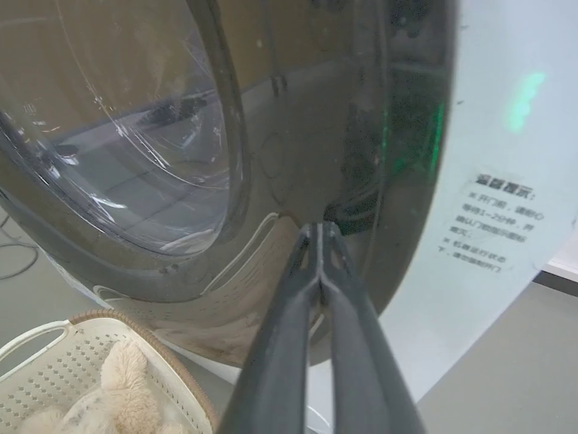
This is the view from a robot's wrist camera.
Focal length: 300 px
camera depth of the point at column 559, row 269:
616 mm.
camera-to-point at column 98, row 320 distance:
407 mm.
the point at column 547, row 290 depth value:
675 mm.
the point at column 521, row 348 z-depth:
565 mm.
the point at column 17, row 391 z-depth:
393 mm.
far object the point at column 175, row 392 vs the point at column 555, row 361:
The point at column 555, row 361.
